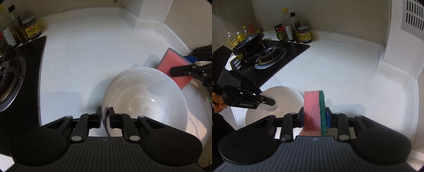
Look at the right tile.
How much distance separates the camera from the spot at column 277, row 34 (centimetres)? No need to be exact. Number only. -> 62
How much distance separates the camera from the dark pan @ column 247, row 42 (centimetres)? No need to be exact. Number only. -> 55
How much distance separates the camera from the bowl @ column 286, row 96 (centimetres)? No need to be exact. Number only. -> 23
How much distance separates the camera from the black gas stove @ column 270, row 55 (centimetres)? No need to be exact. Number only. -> 44
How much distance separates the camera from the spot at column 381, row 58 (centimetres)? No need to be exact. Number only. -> 27
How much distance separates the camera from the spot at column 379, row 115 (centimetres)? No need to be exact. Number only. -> 21
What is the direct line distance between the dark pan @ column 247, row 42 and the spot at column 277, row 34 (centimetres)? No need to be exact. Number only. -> 23
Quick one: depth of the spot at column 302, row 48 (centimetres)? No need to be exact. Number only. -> 49
